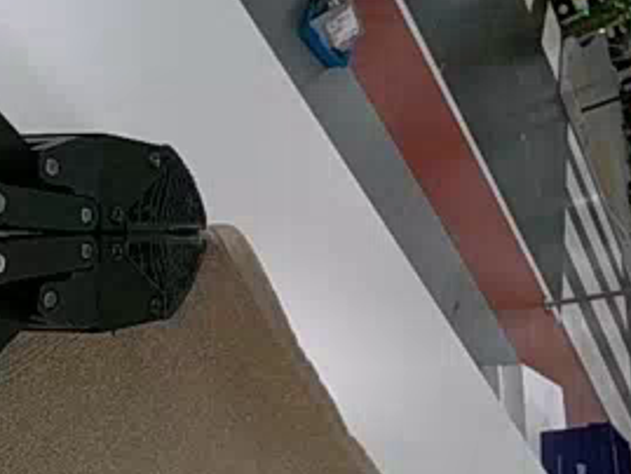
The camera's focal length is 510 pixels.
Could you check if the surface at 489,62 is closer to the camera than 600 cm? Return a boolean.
true
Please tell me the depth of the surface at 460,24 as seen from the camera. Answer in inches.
roughly 137.8 in
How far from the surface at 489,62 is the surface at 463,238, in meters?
roughly 1.918 m
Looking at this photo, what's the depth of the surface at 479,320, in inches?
roughly 100.6 in
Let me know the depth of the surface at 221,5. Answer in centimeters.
roughly 39.4 cm
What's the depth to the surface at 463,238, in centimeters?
roughly 262.8 cm
